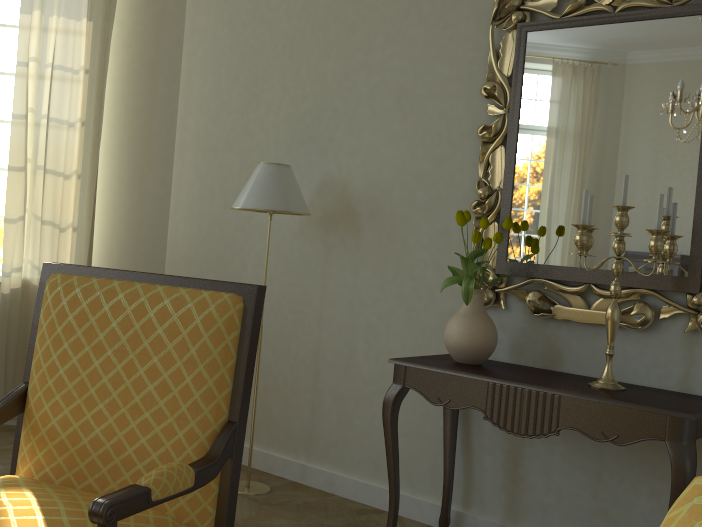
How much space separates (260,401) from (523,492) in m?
1.51

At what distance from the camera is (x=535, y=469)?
3664 mm

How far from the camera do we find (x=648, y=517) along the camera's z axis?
338 centimetres

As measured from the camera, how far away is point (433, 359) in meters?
3.57

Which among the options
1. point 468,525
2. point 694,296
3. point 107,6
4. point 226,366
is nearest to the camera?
point 226,366

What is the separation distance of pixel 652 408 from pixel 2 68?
4.24 meters

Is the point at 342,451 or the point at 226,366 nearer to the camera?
the point at 226,366

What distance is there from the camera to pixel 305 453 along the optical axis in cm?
441

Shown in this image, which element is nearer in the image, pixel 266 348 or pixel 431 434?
pixel 431 434

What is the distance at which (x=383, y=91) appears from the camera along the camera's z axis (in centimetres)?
420

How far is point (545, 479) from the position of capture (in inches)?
143

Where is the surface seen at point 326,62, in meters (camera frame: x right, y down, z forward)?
(-0.12, -1.00, 4.42)

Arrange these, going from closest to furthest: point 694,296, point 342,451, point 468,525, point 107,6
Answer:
point 694,296, point 468,525, point 342,451, point 107,6

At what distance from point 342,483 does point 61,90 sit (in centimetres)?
262

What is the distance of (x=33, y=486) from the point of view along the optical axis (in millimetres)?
2031

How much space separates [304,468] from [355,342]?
699 millimetres

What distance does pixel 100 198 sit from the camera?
5.06 meters

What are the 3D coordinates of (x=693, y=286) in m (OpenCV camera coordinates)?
(1.22, 0.08, 3.26)

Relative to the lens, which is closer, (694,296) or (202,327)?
(202,327)

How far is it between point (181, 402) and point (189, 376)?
0.06m

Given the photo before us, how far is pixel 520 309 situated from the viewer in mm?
3731

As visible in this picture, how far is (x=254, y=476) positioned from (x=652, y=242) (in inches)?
92.6

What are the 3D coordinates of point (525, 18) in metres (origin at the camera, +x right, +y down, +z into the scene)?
(0.72, -1.02, 3.73)
